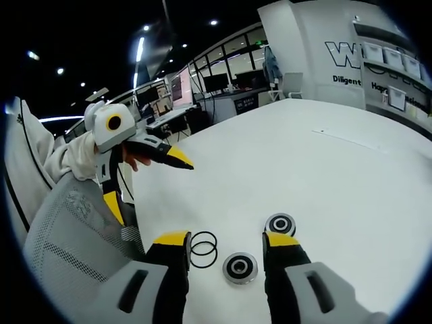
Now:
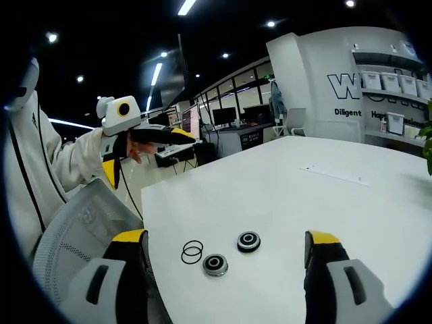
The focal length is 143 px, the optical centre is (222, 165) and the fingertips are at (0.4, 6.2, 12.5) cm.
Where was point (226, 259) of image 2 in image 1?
[257, 260]
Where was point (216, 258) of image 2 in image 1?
[242, 260]
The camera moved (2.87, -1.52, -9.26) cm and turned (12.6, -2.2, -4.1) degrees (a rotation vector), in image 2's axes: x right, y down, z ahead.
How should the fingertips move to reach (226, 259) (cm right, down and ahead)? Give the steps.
Match in image 1: (257, 260)
Lens distortion: noticeable, but triangulation still works here
With the camera's turn undone = (257, 260) rotated by (-12.6, 2.2, 4.1) degrees = (261, 319)
Shift in y = 319 - 259 = 60 px
Pixels from centre = 319 - 165 = 154 px
Depth = (focal length · move down - pixels from centre · move ahead) / shift = (143 · (-1.52) - 154 · (-9.26)) / 60 = (-217.36 - (-1426.04)) / 60 = 1208.68 / 60 = 20.1 cm
Right of the camera ≈ 0.6 cm
Down from the camera ≈ 15.6 cm
From the fingertips = (right, down, depth) - fingertips = (0.6, 15.6, 20.1) - (0.4, 6.2, 12.5) = (0.2, 9.4, 7.6) cm
Is that point where the fingertips would close? no
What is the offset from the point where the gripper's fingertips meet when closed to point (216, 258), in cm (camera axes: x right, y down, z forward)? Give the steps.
Match in image 1: (242, 260)
Lens distortion: noticeable, but triangulation still works here
With the camera's turn undone = (242, 260) rotated by (-12.6, 2.2, 4.1) degrees = (243, 317)
Shift in y = 317 - 258 = 59 px
Pixels from centre = 317 - 165 = 152 px
Depth = (focal length · move down - pixels from centre · move ahead) / shift = (143 · (-1.52) - 152 · (-9.26)) / 59 = (-217.36 - (-1407.52)) / 59 = 1190.16 / 59 = 20.2 cm
Right of the camera ≈ -1.1 cm
Down from the camera ≈ 15.4 cm
From the fingertips = (right, down, depth) - fingertips = (-1.1, 15.4, 20.2) - (0.4, 6.2, 12.5) = (-1.5, 9.2, 7.7) cm
Is that point where the fingertips would close? no
